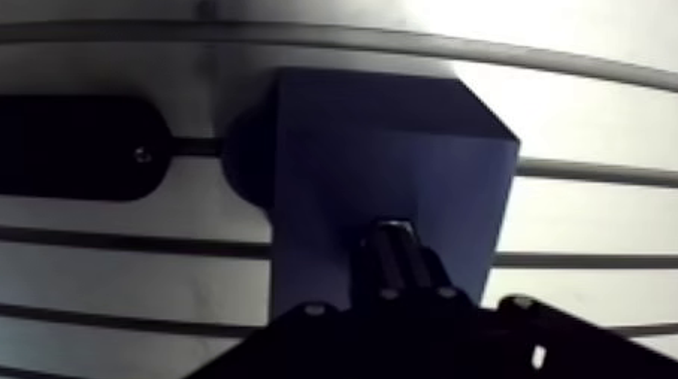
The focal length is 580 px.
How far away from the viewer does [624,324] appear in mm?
304

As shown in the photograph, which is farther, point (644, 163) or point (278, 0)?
point (644, 163)

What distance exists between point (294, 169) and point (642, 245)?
21.2 centimetres

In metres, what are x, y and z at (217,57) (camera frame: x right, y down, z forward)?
(-0.048, -0.053, 0.220)

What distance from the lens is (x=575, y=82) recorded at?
23.6 centimetres

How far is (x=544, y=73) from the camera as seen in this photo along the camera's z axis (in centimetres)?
23.3

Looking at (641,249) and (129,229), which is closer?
(129,229)

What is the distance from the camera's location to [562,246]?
10.76 inches

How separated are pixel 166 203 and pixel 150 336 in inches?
3.17

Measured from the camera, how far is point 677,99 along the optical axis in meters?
0.242

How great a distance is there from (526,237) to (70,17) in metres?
0.229

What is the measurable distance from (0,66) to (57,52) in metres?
0.029

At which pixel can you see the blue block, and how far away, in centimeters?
[408, 158], 17.0 centimeters

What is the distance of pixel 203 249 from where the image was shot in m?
0.263

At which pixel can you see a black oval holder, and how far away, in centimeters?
[57, 148], 21.6 centimeters

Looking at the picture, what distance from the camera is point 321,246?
18.0 centimetres

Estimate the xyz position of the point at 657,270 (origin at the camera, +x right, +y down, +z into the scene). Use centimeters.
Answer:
(18.3, 4.5, 28.8)

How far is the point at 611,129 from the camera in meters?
0.246

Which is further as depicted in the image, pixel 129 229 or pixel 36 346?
pixel 36 346
